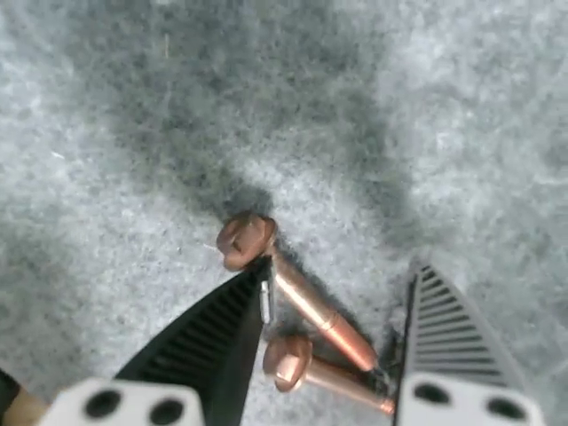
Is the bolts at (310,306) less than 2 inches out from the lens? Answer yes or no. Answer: No.
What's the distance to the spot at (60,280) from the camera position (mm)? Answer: 119 millimeters.
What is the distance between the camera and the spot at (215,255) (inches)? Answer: 4.9 inches.
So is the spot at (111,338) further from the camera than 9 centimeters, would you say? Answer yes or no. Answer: Yes.
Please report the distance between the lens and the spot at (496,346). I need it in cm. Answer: 8.5 centimeters.
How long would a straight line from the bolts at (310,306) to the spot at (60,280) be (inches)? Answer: 3.0 inches.
